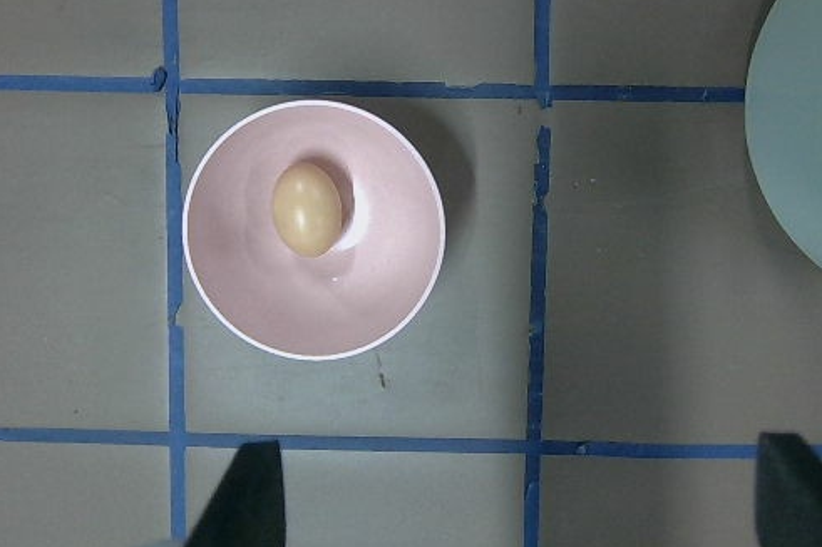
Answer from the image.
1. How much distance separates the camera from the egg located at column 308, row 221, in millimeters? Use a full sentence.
The range from the camera to the egg located at column 308, row 221 is 470 millimeters.
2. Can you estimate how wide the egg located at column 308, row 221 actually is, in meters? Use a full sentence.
A grasp on the egg located at column 308, row 221 requires a jaw opening of about 0.042 meters.
